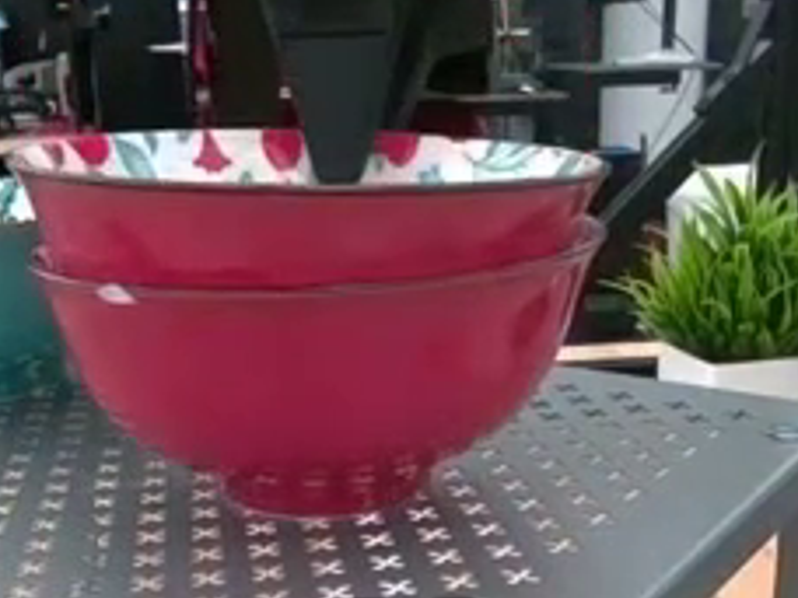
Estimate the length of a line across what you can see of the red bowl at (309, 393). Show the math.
True size ≈ 8.5 cm
Opposite edges: (95, 397), (552, 361)
Apparent size = sqrt((552 - 95)^2 + (397 - 361)^2) = 458 px
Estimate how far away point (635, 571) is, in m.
0.202
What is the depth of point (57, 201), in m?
0.194
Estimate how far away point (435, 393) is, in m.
0.197
